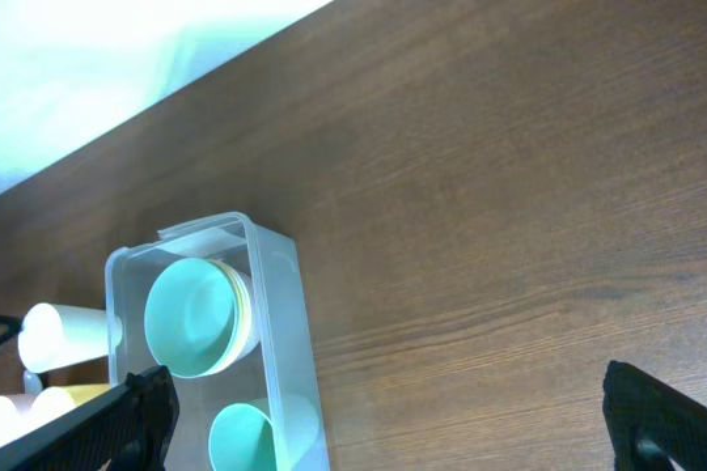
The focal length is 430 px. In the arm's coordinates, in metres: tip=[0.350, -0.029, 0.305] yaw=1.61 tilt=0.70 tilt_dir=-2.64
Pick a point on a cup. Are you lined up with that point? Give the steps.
Cup: at (202, 332)
Spot straight below the gripper: (501, 332)
Offset right in the image: about -0.321 m
Offset up in the image: about -0.008 m
Image right, in the arm's axes = (cos(yaw), sin(yaw)) = (cos(1.61), sin(1.61)) = (-0.039, 0.999)
Image up, in the arm's axes = (-sin(yaw), cos(yaw)) = (-0.999, -0.039)
Move = offset right * image right + offset up * image up = -0.321 * (-0.039, 0.999) + (-0.008) * (-0.999, -0.039) = (0.021, -0.320) m
New position = tip + move = (0.350, -0.029) + (0.021, -0.320) = (0.371, -0.349) m
Distance to move = sqrt(0.021^2 + (-0.320)^2) = 0.321 m
Lined up (within 0.02 m)? 0.321 >= 0.02, so no
